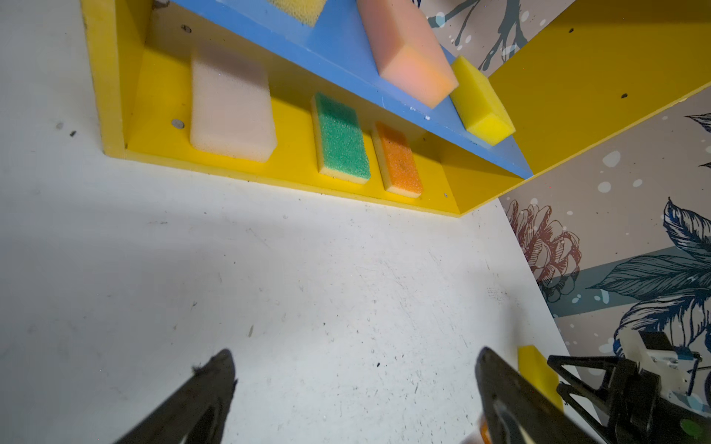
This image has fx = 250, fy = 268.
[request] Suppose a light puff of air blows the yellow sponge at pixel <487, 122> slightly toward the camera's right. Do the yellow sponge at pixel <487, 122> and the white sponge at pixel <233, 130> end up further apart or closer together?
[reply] further apart
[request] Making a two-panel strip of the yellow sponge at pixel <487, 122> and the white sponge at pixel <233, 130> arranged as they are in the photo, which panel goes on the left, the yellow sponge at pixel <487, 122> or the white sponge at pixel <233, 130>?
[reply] the white sponge
